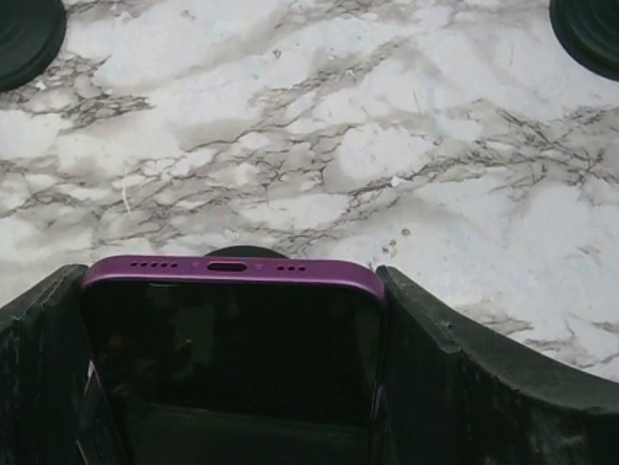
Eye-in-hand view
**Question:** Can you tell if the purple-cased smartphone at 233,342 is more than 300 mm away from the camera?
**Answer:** No.

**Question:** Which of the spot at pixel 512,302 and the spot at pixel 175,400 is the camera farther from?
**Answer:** spot at pixel 512,302

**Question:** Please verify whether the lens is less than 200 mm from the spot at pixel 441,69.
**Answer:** No.

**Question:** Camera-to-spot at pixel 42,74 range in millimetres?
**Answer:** 423

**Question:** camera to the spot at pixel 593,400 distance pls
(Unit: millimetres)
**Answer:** 69

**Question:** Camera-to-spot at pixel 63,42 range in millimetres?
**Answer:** 429

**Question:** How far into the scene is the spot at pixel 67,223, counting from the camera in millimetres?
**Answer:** 396

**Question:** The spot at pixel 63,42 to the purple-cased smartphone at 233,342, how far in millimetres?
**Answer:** 391

